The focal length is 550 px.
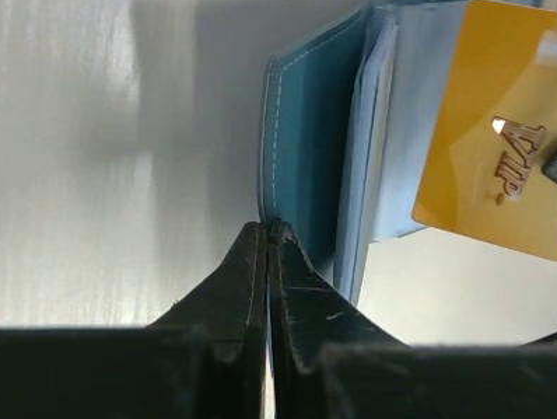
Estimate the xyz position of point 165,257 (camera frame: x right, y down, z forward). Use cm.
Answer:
(-3.8, 1.6, 18.4)

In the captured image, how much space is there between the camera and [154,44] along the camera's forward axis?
14.6cm

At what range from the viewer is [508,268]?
332mm

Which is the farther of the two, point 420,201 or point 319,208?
point 420,201

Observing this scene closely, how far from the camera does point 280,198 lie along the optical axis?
14.2cm

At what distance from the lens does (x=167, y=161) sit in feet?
0.547

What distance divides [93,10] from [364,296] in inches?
7.03

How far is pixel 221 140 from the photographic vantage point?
0.174 m

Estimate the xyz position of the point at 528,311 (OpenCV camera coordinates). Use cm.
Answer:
(17.0, 6.9, 38.0)

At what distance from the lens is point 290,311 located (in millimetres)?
87

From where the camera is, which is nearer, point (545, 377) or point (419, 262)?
point (545, 377)

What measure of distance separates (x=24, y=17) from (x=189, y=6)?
4.3 centimetres

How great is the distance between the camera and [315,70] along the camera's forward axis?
0.451 ft

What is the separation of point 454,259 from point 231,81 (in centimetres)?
17.7

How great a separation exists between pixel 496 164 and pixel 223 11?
0.097 meters

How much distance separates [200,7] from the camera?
149 millimetres

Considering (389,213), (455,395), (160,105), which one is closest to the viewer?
(455,395)

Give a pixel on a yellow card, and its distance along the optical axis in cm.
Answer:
(525,139), 16.7 cm
